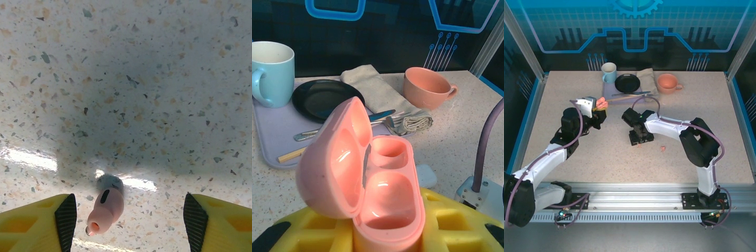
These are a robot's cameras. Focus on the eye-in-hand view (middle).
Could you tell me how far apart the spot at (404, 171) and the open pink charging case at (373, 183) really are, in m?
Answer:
0.012 m
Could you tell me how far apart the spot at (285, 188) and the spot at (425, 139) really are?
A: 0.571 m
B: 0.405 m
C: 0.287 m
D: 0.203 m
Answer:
C
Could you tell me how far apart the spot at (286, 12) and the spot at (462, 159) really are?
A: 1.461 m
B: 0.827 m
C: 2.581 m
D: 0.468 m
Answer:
D
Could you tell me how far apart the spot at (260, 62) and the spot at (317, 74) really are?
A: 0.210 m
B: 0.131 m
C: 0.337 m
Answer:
A
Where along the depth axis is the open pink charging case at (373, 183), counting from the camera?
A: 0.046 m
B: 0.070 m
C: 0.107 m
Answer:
B
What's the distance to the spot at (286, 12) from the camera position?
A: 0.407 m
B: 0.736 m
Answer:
A
